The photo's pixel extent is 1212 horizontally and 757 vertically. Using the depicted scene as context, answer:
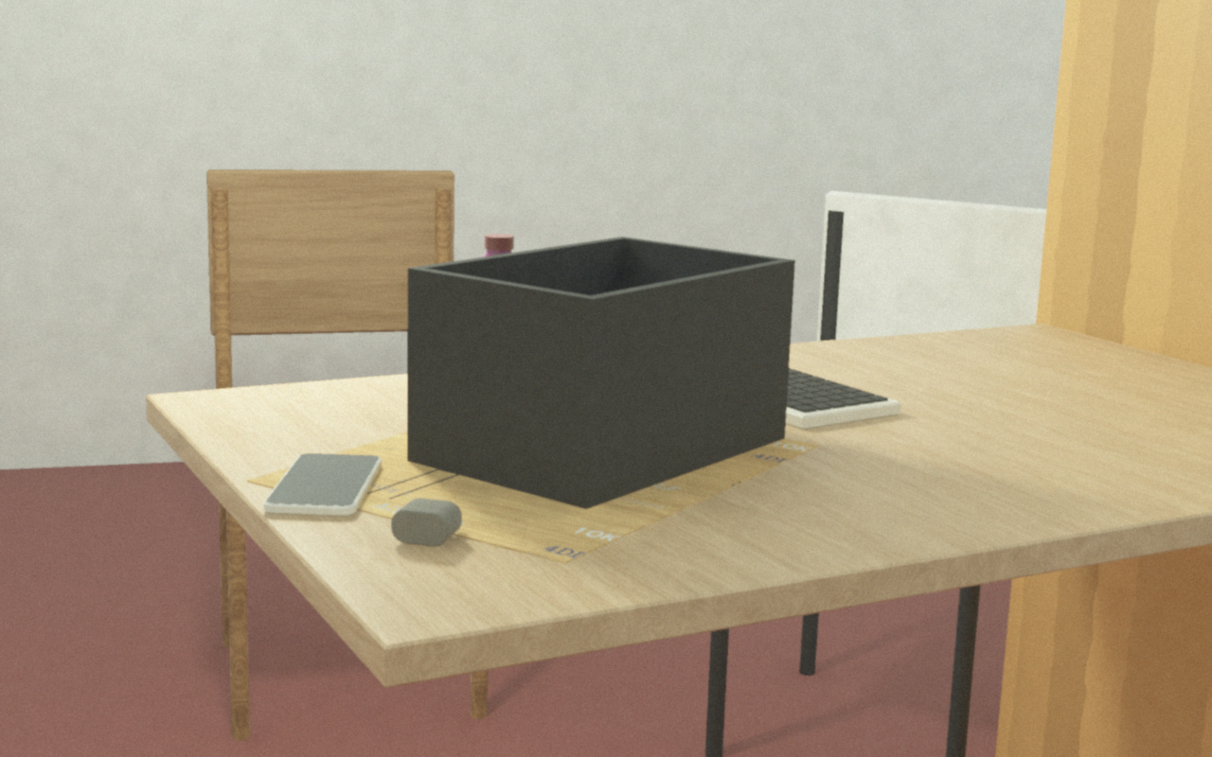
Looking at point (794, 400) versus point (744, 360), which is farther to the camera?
point (794, 400)

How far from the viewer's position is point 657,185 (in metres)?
4.136

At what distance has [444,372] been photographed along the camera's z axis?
133.3cm

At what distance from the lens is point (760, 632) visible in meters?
2.978

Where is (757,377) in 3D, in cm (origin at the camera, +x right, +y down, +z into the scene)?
(13.8, -0.1, 143.5)

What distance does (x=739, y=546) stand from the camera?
1.187 m

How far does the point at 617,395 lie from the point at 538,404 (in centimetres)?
6.5

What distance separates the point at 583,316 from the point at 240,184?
158.3cm

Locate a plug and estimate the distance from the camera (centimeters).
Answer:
(426, 521), 115.7 centimeters

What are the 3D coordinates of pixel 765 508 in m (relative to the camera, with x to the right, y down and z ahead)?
(0.129, 0.105, 1.280)

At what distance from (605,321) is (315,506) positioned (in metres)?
0.267

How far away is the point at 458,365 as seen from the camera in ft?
4.335

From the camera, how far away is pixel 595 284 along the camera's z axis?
1533mm

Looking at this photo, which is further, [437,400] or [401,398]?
[401,398]

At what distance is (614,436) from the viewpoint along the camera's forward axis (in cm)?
127.4

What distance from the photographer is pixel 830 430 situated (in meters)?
1.533

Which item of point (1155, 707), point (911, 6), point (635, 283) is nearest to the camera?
point (635, 283)

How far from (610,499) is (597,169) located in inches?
113.02
